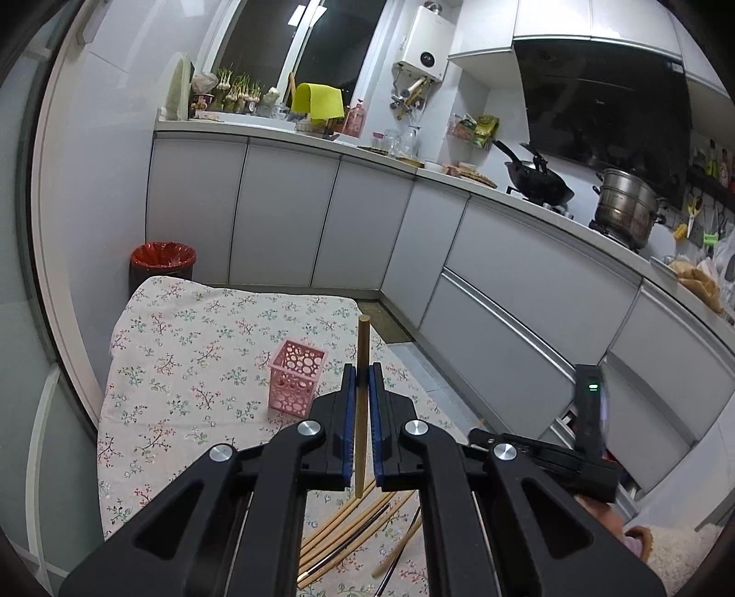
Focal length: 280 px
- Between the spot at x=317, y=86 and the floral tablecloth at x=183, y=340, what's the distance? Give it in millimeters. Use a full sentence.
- Going straight from the spot at x=317, y=86 to the floral tablecloth at x=183, y=340 covers 1301 millimetres.
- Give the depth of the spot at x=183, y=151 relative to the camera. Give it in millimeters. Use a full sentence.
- The camera sees the spot at x=183, y=151 at a depth of 811 millimetres.
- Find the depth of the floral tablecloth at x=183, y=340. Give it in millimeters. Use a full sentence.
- The camera sees the floral tablecloth at x=183, y=340 at a depth of 495 millimetres.
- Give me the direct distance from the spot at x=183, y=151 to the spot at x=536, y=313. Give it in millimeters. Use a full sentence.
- In the real scene, the spot at x=183, y=151 and the spot at x=536, y=313 are separated by 1394 millimetres, point to point.
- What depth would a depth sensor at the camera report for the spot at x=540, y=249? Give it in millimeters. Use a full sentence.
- From where the picture was taken, the spot at x=540, y=249 is about 762 millimetres away.
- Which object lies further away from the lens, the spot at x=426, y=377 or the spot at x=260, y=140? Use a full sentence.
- Between the spot at x=426, y=377 and the spot at x=260, y=140, the greater distance from the camera belongs to the spot at x=426, y=377.
